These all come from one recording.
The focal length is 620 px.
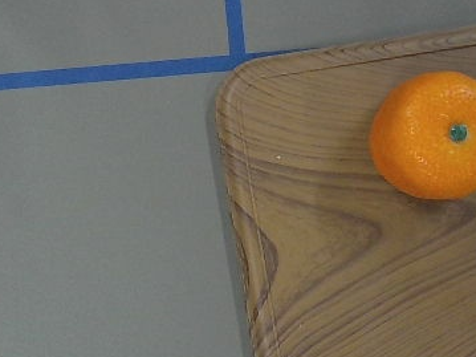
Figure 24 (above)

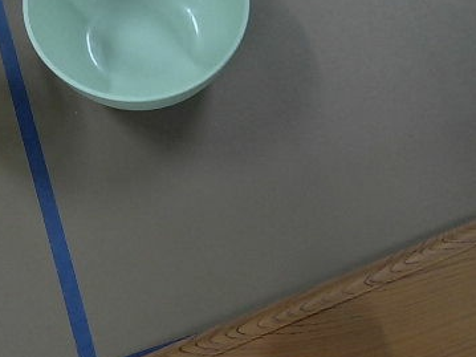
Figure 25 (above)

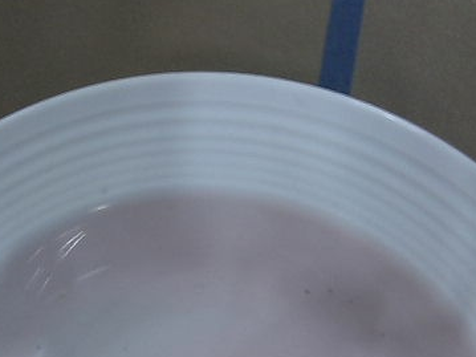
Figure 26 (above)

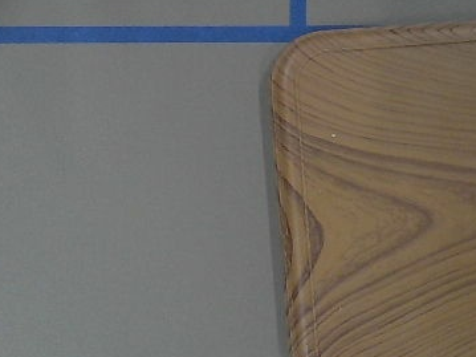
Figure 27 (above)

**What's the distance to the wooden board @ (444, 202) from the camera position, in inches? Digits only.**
14.5

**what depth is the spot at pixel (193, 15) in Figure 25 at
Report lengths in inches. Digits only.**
16.1

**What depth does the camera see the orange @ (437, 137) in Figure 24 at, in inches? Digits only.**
13.0

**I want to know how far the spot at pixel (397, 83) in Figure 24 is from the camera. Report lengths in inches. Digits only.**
15.0

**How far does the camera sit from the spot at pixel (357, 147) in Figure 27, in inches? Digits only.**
14.3

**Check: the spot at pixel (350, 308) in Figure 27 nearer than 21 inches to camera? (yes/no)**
Yes.

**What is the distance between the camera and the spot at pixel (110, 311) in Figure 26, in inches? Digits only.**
6.7

